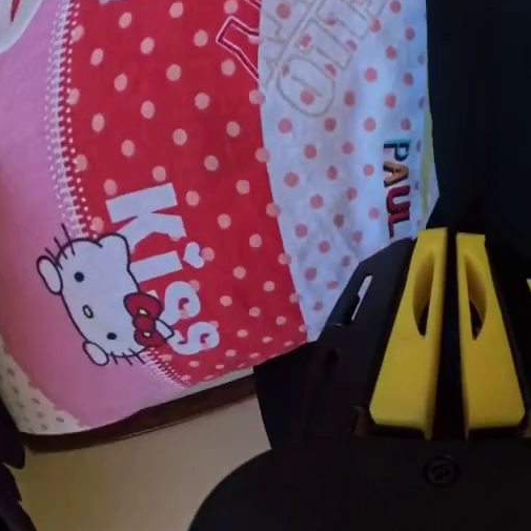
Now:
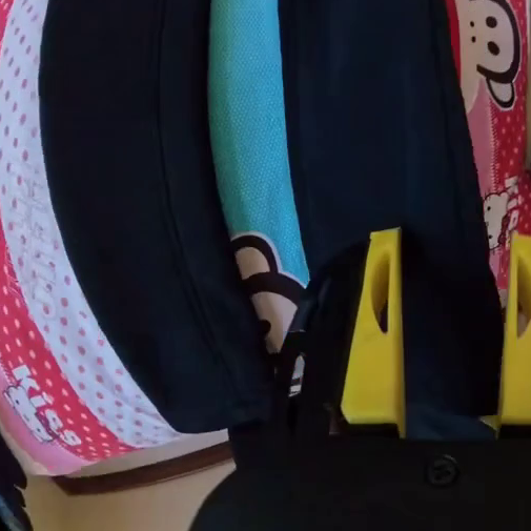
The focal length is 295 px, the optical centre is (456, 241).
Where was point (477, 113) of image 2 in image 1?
out of view
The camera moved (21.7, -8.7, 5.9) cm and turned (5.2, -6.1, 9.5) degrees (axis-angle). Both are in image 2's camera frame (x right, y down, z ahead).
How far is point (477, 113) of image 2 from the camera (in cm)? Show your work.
Same point in image 1: out of view, so can't triangulate
Depth by eye ~ 32.3 cm
